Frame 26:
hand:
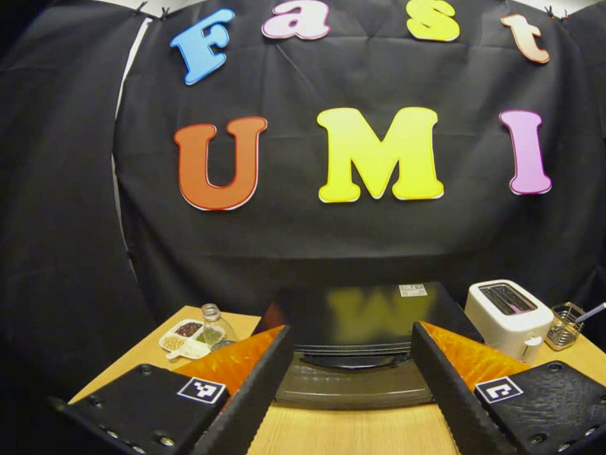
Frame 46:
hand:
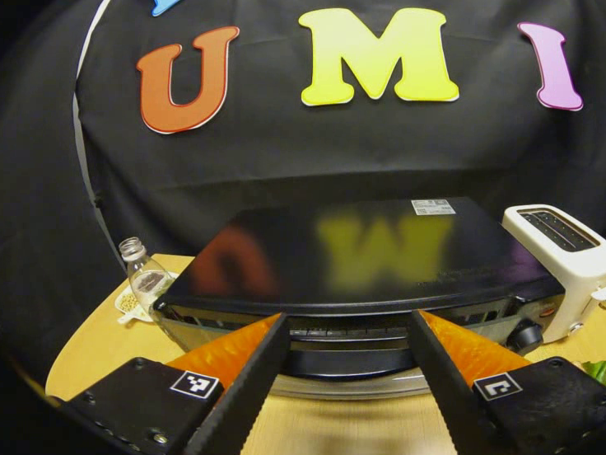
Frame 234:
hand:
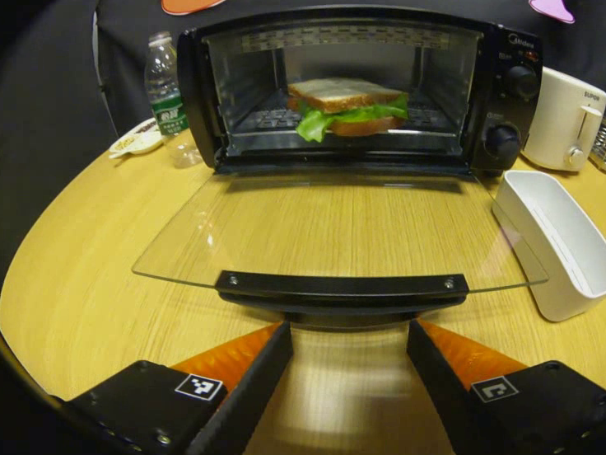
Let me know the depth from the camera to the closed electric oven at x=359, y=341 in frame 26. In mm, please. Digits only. 297
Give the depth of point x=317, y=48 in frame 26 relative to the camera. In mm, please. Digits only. 602
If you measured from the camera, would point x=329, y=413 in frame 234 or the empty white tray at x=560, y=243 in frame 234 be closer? point x=329, y=413 in frame 234
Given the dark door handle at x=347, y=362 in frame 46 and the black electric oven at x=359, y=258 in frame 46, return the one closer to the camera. dark door handle
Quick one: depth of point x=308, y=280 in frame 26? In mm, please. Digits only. 726
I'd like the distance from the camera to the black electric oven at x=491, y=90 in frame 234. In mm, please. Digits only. 149
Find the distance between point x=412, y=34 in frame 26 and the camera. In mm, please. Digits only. 541
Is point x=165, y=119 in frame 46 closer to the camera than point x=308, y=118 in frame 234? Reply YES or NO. NO
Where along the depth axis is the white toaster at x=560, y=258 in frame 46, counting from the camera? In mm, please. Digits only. 174
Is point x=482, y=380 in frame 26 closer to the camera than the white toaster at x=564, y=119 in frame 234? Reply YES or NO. YES
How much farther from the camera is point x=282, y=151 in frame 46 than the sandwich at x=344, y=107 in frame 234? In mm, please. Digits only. 330
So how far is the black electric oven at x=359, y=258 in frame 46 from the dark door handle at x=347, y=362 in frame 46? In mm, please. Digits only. 88
